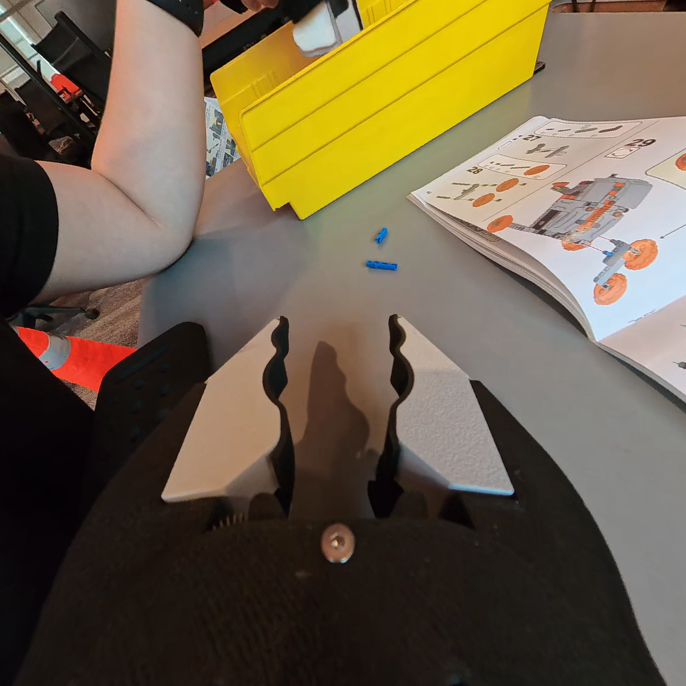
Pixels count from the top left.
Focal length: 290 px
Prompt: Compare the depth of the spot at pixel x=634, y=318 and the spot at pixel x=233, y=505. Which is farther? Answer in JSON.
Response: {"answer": "spot at pixel x=634, y=318"}

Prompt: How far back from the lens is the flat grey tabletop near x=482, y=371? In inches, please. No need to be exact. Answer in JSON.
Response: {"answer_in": 6}

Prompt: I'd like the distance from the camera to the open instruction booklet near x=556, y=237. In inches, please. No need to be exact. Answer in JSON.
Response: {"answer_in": 6}

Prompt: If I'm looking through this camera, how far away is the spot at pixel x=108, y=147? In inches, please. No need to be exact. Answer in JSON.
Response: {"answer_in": 11}

